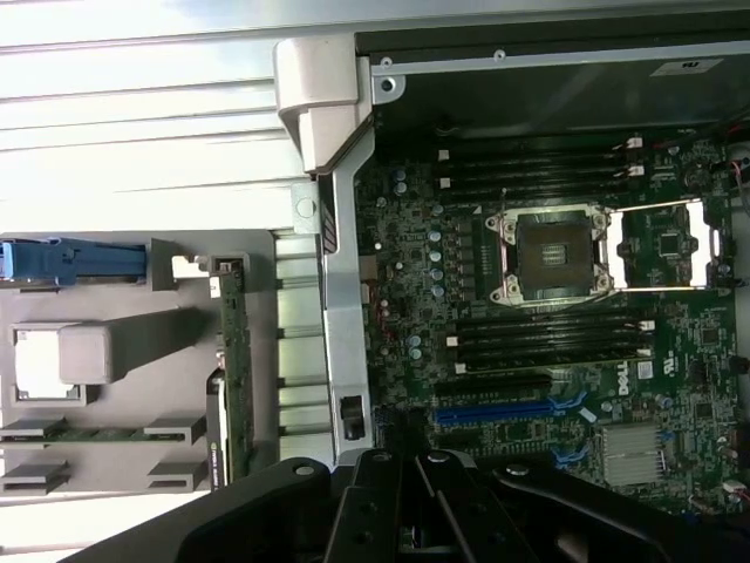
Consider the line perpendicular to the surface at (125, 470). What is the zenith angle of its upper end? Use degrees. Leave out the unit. 1
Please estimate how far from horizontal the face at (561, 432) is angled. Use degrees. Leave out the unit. 2
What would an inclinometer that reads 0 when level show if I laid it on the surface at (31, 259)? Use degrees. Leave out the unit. 83
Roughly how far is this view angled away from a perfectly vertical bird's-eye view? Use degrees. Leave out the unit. 2
